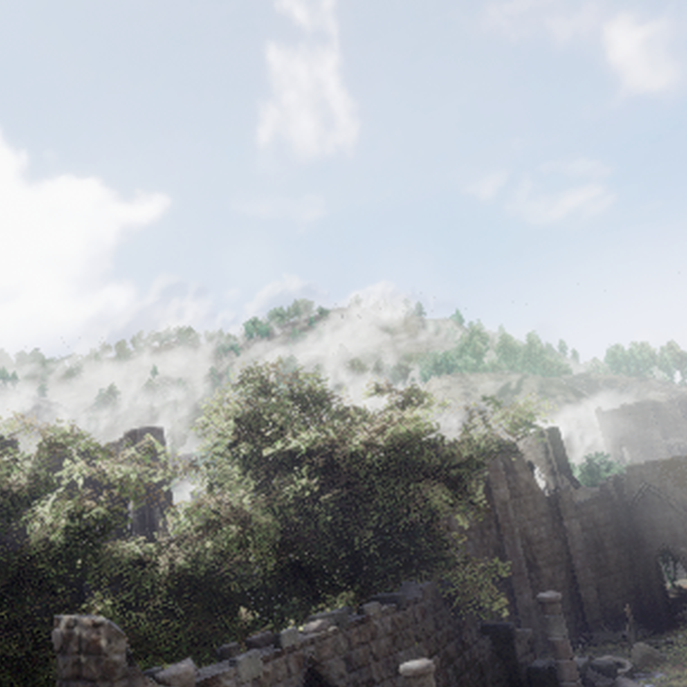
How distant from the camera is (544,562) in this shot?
4611 cm

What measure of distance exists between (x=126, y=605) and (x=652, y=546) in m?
36.1

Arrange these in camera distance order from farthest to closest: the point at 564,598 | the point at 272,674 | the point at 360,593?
the point at 564,598 → the point at 360,593 → the point at 272,674

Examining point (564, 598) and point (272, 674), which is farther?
point (564, 598)

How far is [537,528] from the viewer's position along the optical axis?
153 feet

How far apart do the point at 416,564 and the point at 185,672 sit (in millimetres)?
10164

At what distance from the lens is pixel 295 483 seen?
19.5 meters

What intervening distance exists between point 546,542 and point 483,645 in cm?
2724

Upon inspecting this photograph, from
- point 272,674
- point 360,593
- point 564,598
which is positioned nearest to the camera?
point 272,674

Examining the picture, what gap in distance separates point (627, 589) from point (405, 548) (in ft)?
105

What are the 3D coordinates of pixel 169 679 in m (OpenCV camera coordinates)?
(-2.83, 5.32, 12.01)

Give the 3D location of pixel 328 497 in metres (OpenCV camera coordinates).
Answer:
(-0.46, 4.15, 20.29)

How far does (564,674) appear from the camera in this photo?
1891 centimetres

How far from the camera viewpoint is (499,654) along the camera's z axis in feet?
72.8

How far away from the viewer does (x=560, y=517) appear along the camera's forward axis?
156ft

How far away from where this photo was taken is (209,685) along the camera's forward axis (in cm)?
1270

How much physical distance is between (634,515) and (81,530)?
43.0m

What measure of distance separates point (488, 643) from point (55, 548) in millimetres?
12641

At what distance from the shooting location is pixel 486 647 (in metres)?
21.1

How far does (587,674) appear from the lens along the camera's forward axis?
840 inches

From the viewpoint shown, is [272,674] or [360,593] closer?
[272,674]

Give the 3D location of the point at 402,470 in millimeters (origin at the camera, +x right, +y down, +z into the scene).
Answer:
(1506, 3259, 19402)

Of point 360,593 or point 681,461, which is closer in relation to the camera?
point 360,593
